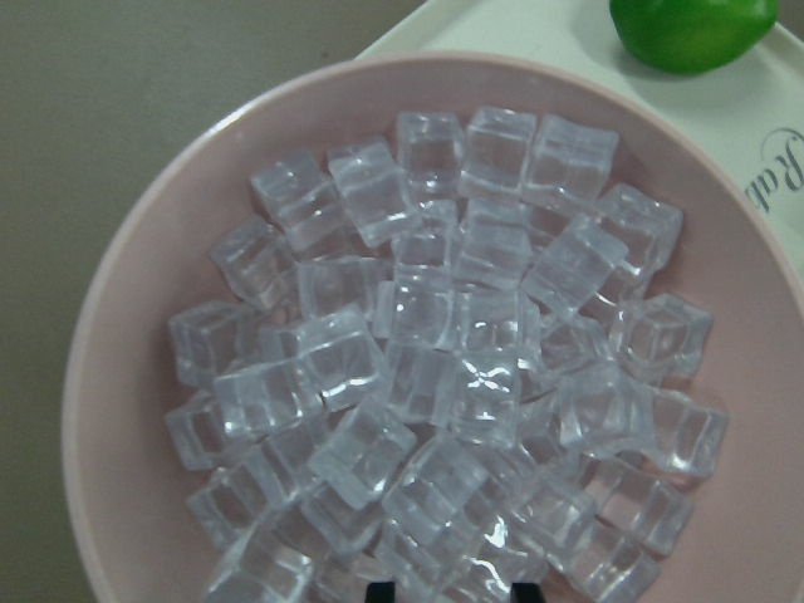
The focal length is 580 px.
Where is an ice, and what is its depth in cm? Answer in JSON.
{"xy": [369, 181], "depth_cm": 19.7}
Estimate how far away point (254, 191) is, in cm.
19.6
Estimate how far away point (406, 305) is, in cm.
19.6
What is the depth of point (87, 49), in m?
0.296
